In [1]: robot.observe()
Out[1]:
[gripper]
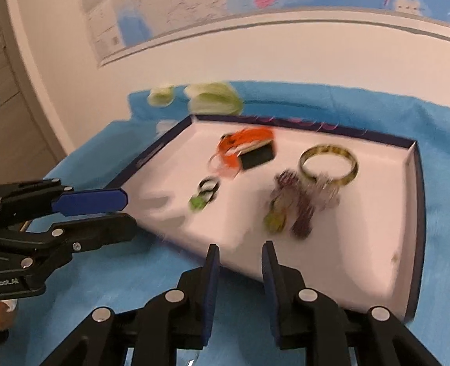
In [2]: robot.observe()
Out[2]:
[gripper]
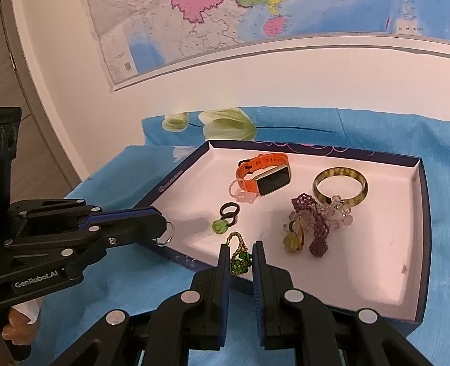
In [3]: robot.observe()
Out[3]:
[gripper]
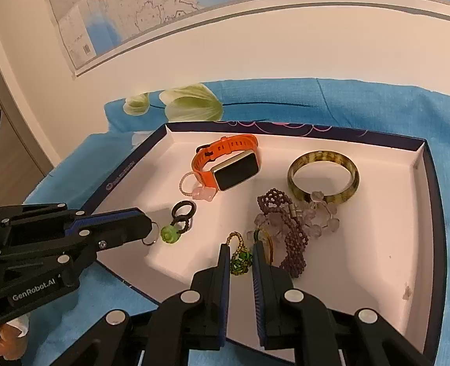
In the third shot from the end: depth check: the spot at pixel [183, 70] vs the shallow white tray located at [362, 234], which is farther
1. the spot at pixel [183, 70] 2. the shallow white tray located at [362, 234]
1. the spot at pixel [183, 70]
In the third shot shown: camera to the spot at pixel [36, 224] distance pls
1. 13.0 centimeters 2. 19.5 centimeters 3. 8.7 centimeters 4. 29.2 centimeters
1. 13.0 centimeters
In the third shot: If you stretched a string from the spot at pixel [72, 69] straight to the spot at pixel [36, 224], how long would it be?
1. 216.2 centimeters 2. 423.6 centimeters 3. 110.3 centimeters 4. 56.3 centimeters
4. 56.3 centimeters
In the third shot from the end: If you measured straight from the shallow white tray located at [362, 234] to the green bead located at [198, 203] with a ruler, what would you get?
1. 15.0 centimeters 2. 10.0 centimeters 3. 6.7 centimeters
1. 15.0 centimeters
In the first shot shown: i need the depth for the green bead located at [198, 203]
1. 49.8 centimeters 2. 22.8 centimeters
2. 22.8 centimeters
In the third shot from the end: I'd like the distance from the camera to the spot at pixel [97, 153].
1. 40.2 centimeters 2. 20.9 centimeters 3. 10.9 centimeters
1. 40.2 centimeters
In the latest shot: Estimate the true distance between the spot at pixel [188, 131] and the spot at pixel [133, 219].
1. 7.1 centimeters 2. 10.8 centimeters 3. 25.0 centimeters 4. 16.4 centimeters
4. 16.4 centimeters
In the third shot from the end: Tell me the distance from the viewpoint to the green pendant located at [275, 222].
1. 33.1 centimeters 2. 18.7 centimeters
2. 18.7 centimeters
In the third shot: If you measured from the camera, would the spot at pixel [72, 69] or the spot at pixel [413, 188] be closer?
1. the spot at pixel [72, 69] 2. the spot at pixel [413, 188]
2. the spot at pixel [413, 188]
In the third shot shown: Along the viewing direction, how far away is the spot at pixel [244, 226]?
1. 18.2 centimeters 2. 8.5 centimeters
1. 18.2 centimeters
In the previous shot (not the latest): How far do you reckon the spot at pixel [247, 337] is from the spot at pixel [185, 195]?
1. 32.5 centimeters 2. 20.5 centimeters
2. 20.5 centimeters
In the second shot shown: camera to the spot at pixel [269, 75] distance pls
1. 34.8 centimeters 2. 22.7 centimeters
1. 34.8 centimeters
